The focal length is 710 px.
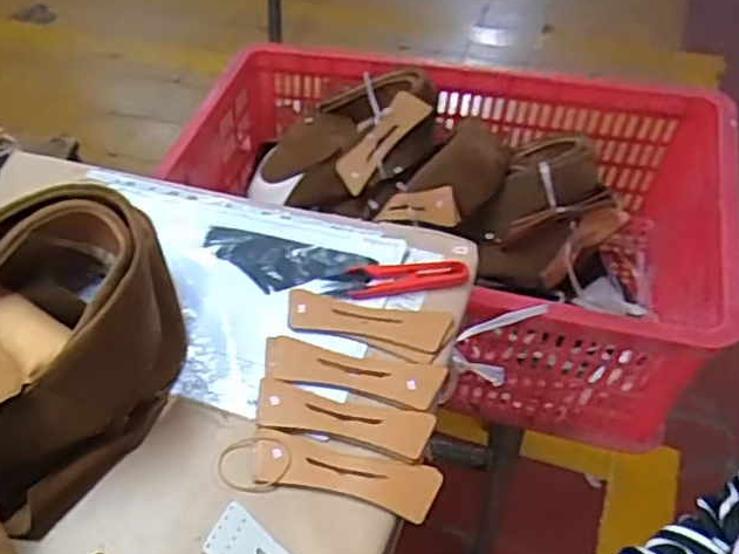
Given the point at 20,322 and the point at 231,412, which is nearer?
the point at 20,322

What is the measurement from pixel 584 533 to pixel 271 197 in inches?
32.53

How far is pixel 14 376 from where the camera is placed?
424 mm

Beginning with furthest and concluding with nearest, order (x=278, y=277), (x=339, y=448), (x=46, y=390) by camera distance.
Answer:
(x=278, y=277), (x=339, y=448), (x=46, y=390)

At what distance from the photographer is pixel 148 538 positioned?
433mm

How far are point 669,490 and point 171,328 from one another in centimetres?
113.1

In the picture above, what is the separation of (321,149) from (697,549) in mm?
750

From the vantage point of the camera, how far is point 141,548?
42.6 centimetres

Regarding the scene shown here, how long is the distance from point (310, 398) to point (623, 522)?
1.011m

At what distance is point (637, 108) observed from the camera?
98.7 centimetres

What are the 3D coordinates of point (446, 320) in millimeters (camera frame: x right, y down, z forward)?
(57, 36, 584)

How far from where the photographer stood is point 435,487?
48.9 cm

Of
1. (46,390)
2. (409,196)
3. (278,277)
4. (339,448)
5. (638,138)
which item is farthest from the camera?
(638,138)

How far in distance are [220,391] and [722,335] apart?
436 millimetres

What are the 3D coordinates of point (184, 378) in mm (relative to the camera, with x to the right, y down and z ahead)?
(-141, 76, 528)

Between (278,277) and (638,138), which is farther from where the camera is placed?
(638,138)

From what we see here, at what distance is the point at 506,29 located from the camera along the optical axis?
8.658 ft

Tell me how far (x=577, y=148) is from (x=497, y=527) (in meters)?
0.650

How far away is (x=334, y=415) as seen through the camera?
20.24 inches

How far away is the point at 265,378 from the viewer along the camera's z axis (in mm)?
529

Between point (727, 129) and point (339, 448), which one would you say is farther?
point (727, 129)

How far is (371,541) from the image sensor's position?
451mm

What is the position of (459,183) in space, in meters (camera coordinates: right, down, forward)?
(0.095, -0.101, 0.884)
